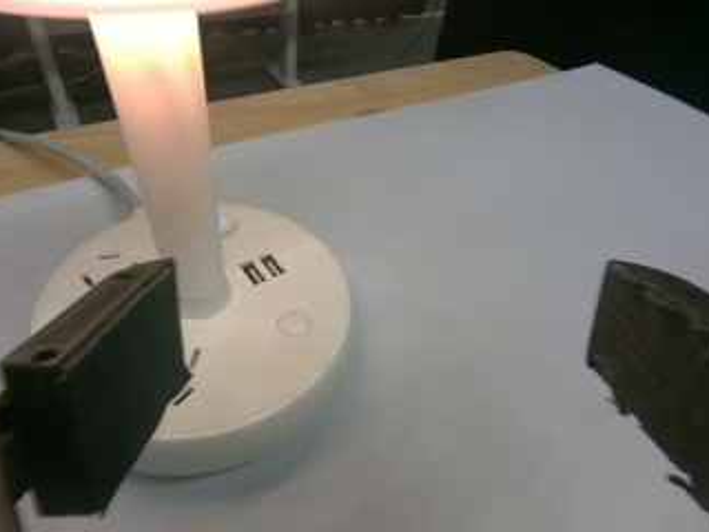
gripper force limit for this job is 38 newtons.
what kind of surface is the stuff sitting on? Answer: it's a wooden table mostly covered by a smooth, pale sheet.
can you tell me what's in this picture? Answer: a white lamp with a glowing stem and a round base with usb ports and outlet slots stands on a pale covered table, with two dark gripper fingers in front.
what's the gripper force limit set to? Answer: the gripper force limit is 38 newtons.
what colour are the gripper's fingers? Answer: black or very dark grey
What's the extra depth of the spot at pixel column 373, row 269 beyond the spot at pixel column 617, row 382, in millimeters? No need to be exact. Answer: About 154 millimeters
